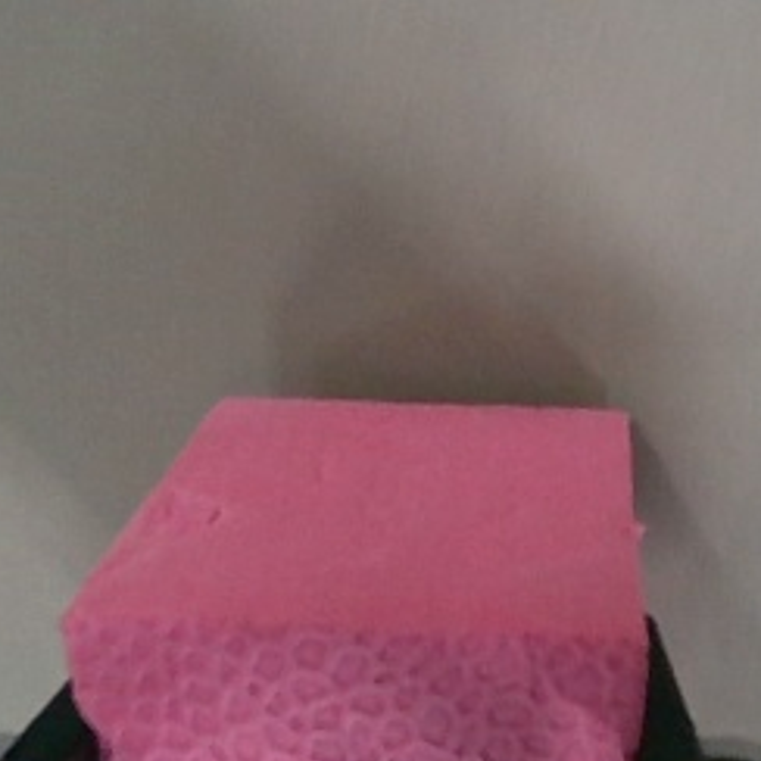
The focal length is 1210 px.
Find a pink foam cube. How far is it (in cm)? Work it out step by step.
Pixel: (363, 653)
Opposite edges: (79, 697), (640, 697)
Span in the image = 640 − 79 = 561 px
True span ≈ 5.6 cm
Distance from the camera = focal length × true span / span in the image = 1210 × 5.6 / 561 = 12.1 cm
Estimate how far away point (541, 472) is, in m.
0.15
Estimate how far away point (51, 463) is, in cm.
19.2
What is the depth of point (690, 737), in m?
0.13
